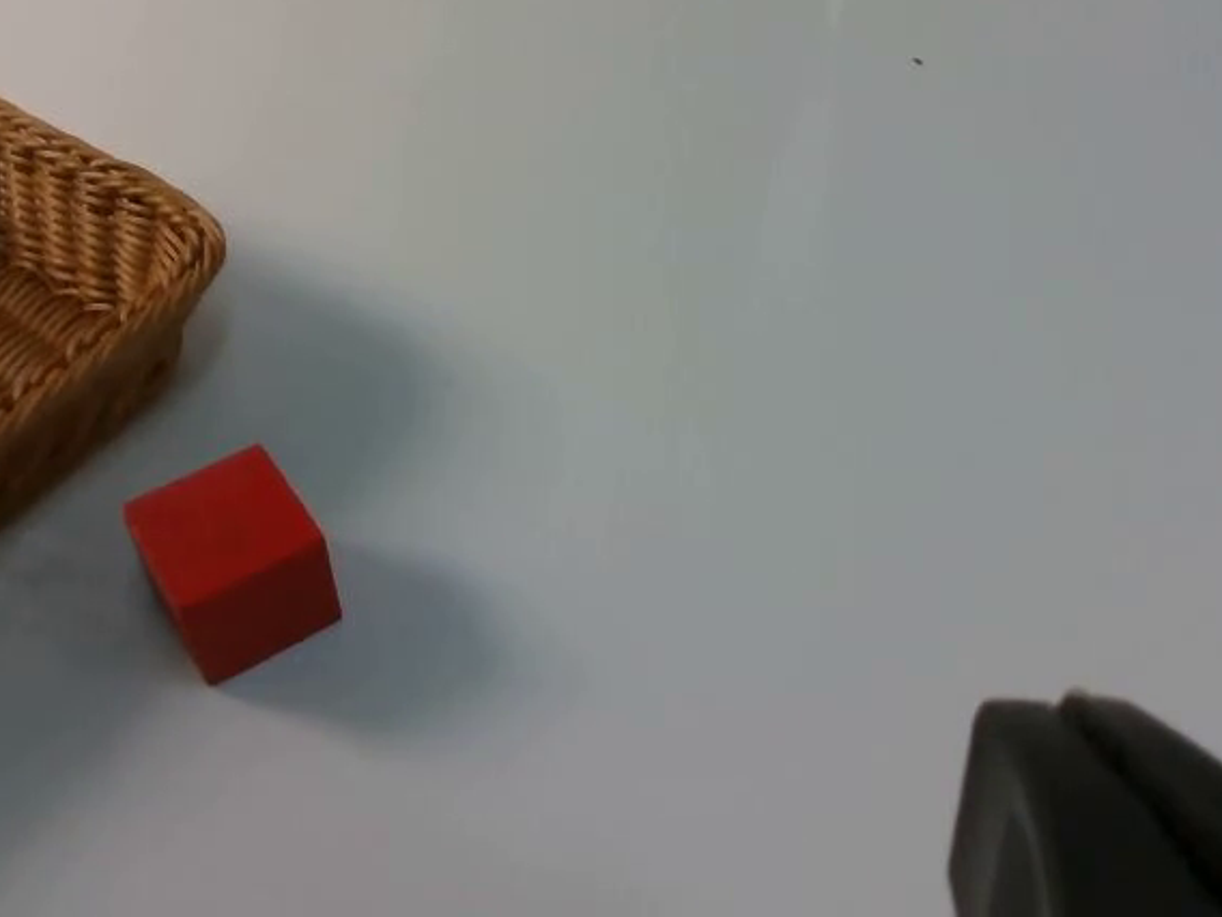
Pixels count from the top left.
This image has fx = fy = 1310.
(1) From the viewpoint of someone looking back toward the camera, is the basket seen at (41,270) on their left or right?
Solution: Right.
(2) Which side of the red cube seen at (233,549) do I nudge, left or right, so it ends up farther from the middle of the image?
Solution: Right.
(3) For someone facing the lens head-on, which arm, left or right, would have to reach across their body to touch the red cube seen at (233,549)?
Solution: Left.
